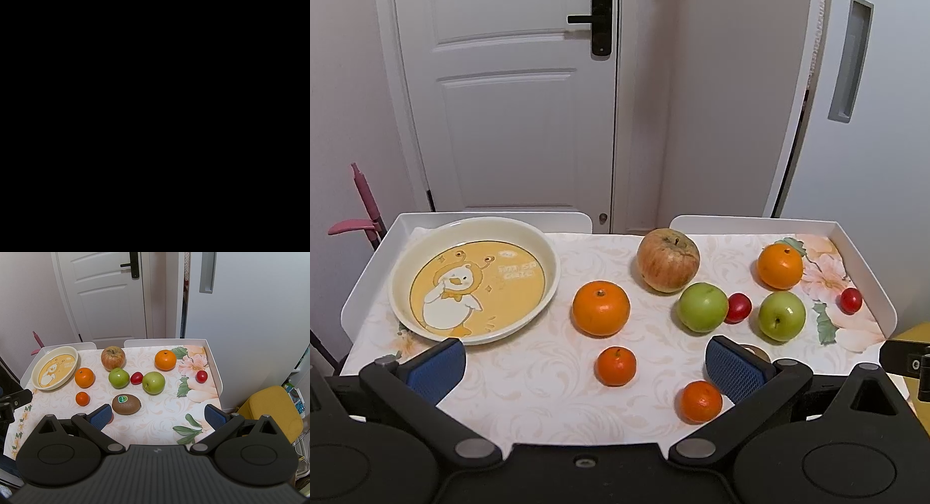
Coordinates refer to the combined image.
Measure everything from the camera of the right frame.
- Please estimate how far the red-yellow apple seen at <668, 260> lies from the white door seen at <511, 73>.
(1) 1.961 m
(2) 1.051 m
- 2
- Tell me the distance from the viewpoint to the red-yellow apple seen at <668, 260>.
(1) 0.397 m
(2) 0.247 m
- 1
- From the viewpoint of this shot, is the white-rimmed table seen at <864, 276> under 1 m away?
(1) No
(2) Yes
- 2
- Report the depth value at the pink handle seen at <367, 198>.
(1) 0.539 m
(2) 0.336 m
- 1
- Any idea how far the pink handle seen at <367, 198> is from the white-rimmed table seen at <864, 276>?
(1) 1.325 m
(2) 0.476 m
(3) 2.213 m
(4) 0.794 m
- 4
- So how far away from us is the white door seen at <511, 73> in this picture?
(1) 1.139 m
(2) 0.710 m
- 1
- What depth would a depth sensor at the camera report for the spot at <762, 93>?
(1) 1.400 m
(2) 0.887 m
(3) 0.356 m
(4) 0.561 m
- 4
- What's the distance to the spot at <686, 498> from the camera position?
(1) 0.049 m
(2) 0.091 m
(3) 0.169 m
(4) 0.314 m
- 1
